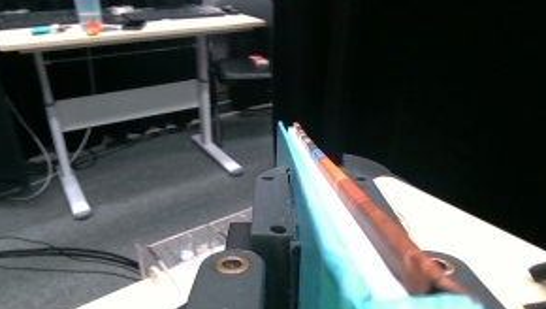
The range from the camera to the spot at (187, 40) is 212.0cm.
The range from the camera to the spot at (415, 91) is 153.5cm.
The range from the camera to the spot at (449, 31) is 137.7cm.
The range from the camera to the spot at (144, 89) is 203.8cm.
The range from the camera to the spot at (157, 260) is 38.4cm.
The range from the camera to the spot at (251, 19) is 183.6cm.
